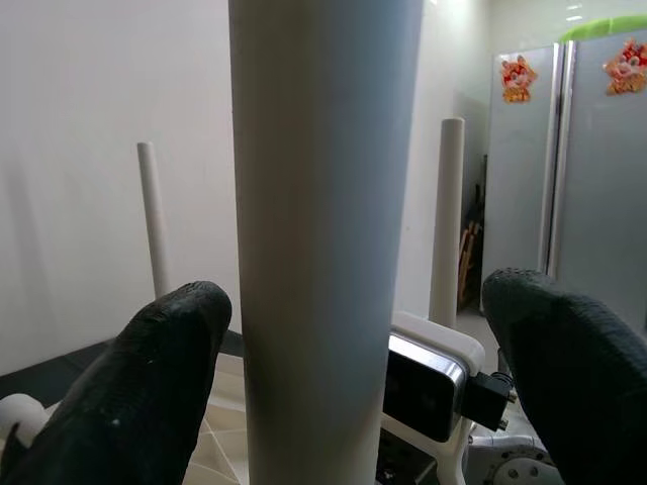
<question>Distance of the spot at pixel (x=259, y=452) from the lens? Report lengths in centimetres.</question>
<answer>9.5</answer>
<question>Where along the depth axis is the spot at pixel (x=303, y=147), counting from the camera? Report lengths in centimetres.</question>
<answer>6.9</answer>
<question>How far is the spot at pixel (x=342, y=421) from me, looking through this camera? Report lengths in centimetres.</question>
<answer>8.7</answer>
<question>Distance of the spot at pixel (x=579, y=422) from the lens? Report lengths in centimetres.</question>
<answer>7.0</answer>
<question>how far away is the spot at pixel (x=259, y=342) from the spot at pixel (x=579, y=422)
Report lengths in centimetres.</question>
<answer>6.1</answer>
<question>How far does the camera sit from the spot at pixel (x=261, y=313)? Report lengths in centimetres.</question>
<answer>8.3</answer>
<question>What's the distance to the spot at pixel (x=259, y=342) from the camera position? Report lengths in centimetres.</question>
<answer>8.6</answer>
